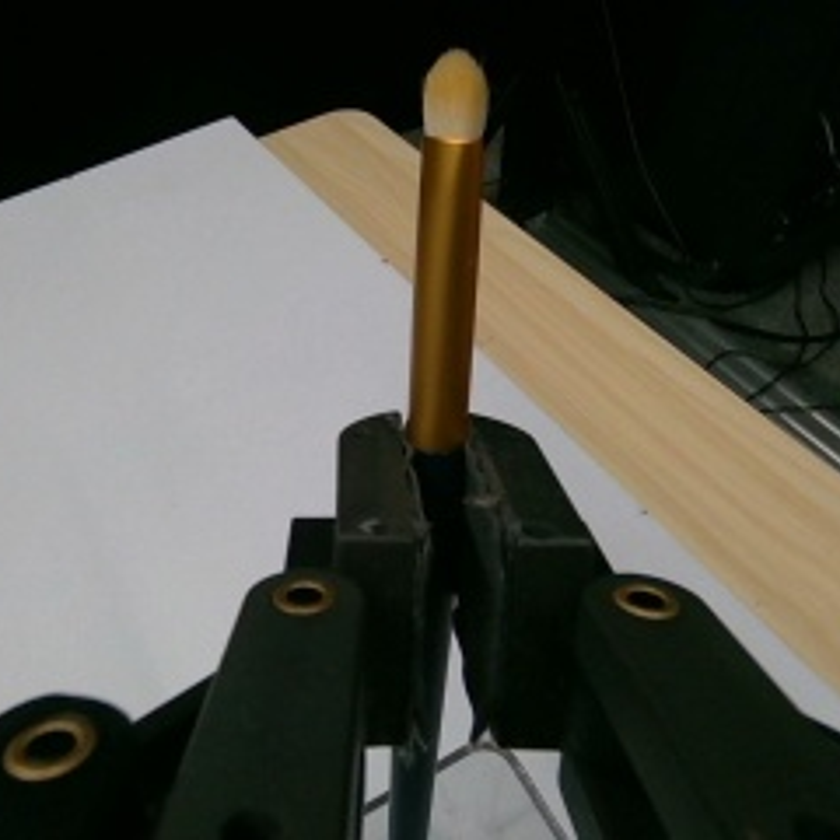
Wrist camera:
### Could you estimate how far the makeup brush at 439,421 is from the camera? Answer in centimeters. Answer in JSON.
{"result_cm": 9.3}

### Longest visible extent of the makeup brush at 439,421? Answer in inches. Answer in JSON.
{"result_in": 1.8}

